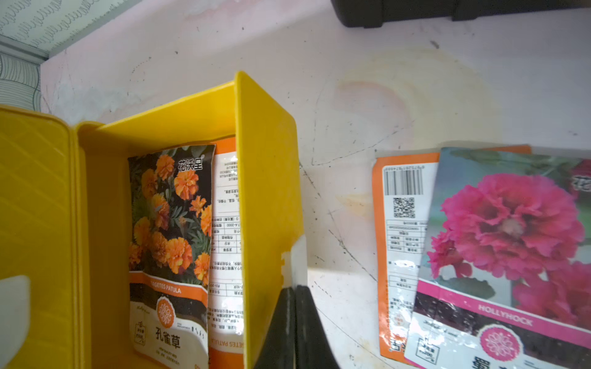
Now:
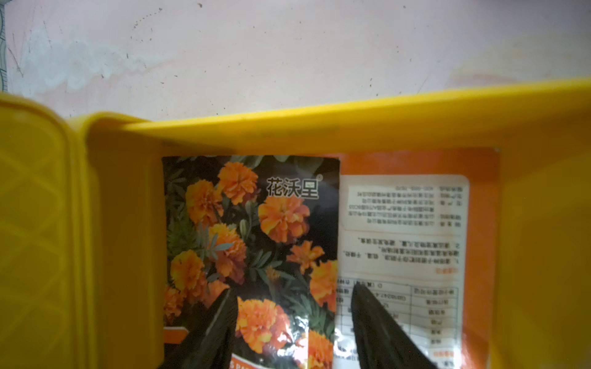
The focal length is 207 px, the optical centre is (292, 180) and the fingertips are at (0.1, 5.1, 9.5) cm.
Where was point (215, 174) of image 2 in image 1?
[155, 164]
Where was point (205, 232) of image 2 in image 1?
[150, 201]
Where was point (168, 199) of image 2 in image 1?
[132, 185]
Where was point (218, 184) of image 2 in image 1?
[156, 170]
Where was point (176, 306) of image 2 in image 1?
[137, 256]
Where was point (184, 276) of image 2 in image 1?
[141, 235]
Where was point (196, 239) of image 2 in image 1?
[147, 208]
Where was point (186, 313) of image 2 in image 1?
[142, 260]
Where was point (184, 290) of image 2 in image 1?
[142, 245]
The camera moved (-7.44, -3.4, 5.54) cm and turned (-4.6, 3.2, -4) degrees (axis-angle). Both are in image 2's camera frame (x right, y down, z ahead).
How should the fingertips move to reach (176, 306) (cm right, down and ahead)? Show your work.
Same point in image 1: (137, 256)
Lens distortion: small
Corrected for the turn = (137, 256) rotated by (4.6, -3.2, 4) degrees = (118, 229)
Shift in y = 229 − 306 = -77 px
Pixels from centre = 229 − 180 = 49 px
Depth = (focal length × move down − pixels from centre × move ahead) / shift = (207 × (-3.4) − 49 × 5.54) / (-77) = (-703.8 − 271.46) / (-77) = -975.26 / (-77) = 12.7 cm
Right of the camera ≈ -7.2 cm
Down from the camera ≈ 7.2 cm
Offset = (right, down, depth) − fingertips = (-7.2, 7.2, 12.7) − (0.1, 5.1, 9.5) = (-7.3, 2.1, 3.2) cm
Is that point where the fingertips would close? no
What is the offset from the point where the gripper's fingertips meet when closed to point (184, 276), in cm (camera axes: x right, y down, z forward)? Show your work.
Same point in image 1: (141, 235)
Lens distortion: small
Corrected for the turn = (141, 235) rotated by (4.6, -3.2, 4) degrees = (122, 208)
Shift in y = 208 − 276 = -68 px
Pixels from centre = 208 − 180 = 28 px
Depth = (focal length × move down − pixels from centre × move ahead) / shift = (207 × (-3.4) − 28 × 5.54) / (-68) = (-703.8 − 155.12) / (-68) = -858.92 / (-68) = 12.6 cm
Right of the camera ≈ -6.6 cm
Down from the camera ≈ 5.5 cm
Offset = (right, down, depth) − fingertips = (-6.6, 5.5, 12.6) − (0.1, 5.1, 9.5) = (-6.7, 0.4, 3.1) cm
Is that point where the fingertips would close? no
